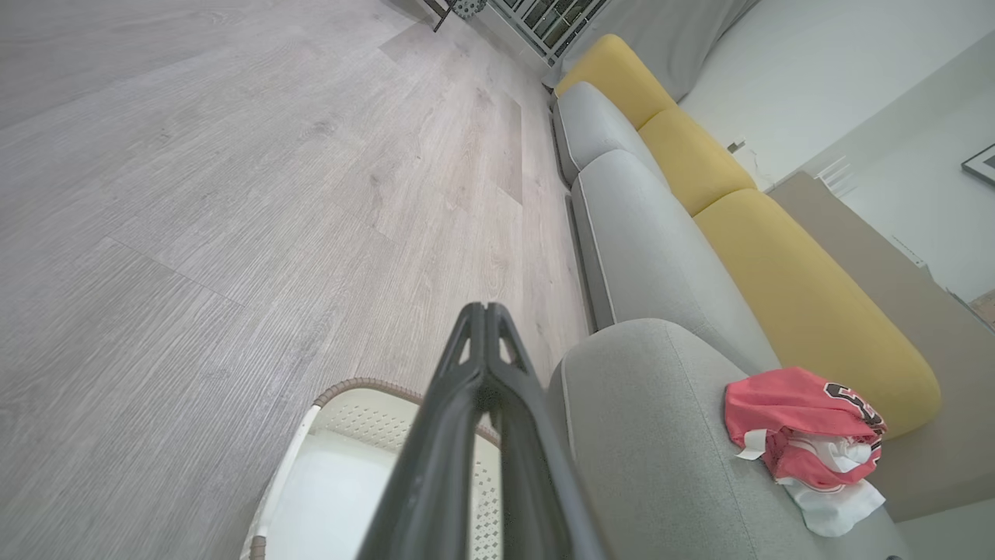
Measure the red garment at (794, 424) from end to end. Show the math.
Real size ≈ 19.6 cm
Edges: (725, 409), (880, 444)
Apparent size = √((880 − 725)² + (444 − 409)²) = 159 px
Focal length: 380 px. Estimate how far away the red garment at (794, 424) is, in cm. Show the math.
Depth = focal length × real size ÷ apparent size = 380 × 19.6 ÷ 159 = 46.8 cm
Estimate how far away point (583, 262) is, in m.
1.41
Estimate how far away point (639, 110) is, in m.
2.65
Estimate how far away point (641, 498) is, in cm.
50.0
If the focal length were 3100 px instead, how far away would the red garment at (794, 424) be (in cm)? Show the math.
Depth = focal length × real size ÷ apparent size = 3100 × 19.6 ÷ 159 = 382.1 cm
